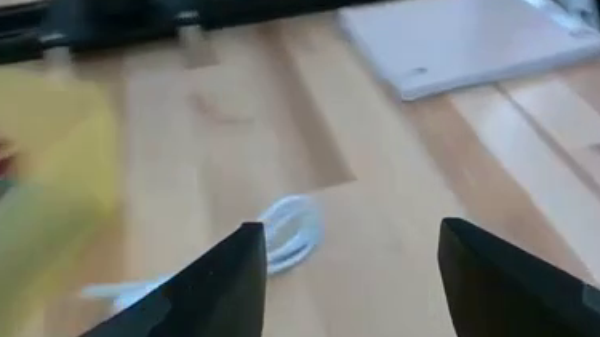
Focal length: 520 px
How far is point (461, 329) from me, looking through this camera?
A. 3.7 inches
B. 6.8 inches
A

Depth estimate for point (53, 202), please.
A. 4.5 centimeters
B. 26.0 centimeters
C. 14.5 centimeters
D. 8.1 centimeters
B

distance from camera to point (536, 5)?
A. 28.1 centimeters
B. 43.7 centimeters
B

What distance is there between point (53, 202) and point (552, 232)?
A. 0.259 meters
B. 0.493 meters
A

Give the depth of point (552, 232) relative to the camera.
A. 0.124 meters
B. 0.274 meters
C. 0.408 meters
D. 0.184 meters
B

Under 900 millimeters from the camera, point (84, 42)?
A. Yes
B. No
A

